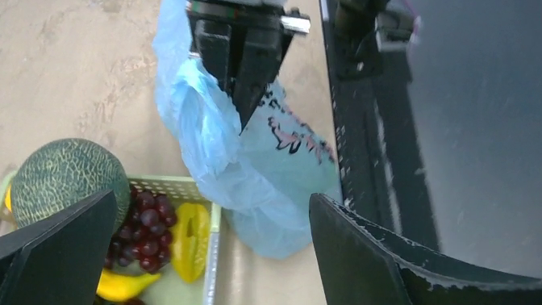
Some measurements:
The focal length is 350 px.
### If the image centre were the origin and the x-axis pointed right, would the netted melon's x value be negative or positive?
negative

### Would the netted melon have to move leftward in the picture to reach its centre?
no

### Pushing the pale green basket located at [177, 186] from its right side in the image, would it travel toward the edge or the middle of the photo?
the edge

